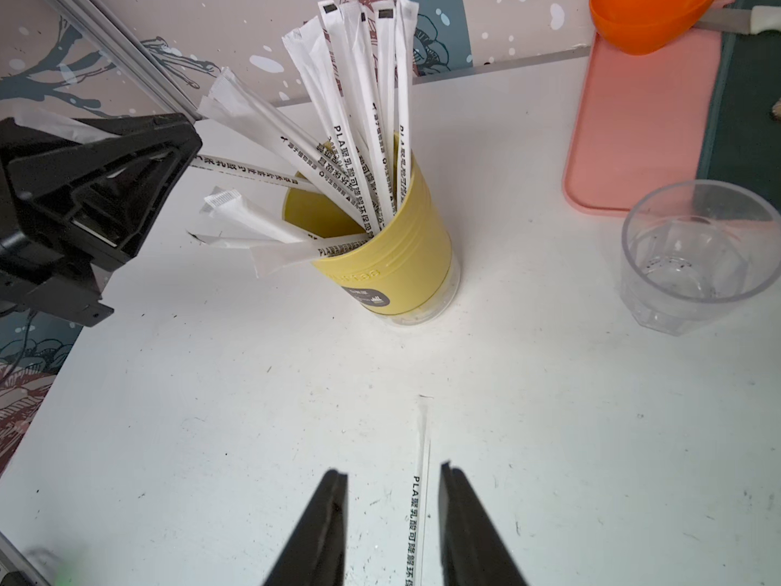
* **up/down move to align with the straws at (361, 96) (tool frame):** Up 0.079 m
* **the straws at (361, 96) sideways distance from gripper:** Left 0.022 m
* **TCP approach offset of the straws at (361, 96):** 0.227 m
